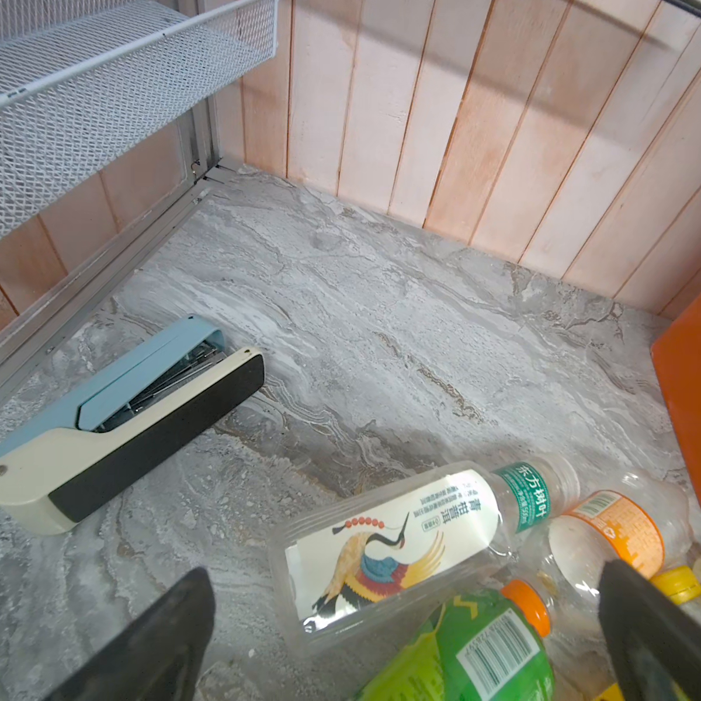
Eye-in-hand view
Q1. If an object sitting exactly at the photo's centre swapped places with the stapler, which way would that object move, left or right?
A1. Left

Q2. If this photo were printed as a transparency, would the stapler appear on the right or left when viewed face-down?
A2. Right

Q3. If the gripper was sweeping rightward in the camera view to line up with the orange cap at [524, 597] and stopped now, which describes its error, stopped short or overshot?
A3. Stopped short

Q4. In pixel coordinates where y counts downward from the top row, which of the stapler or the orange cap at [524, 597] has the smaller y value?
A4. The stapler

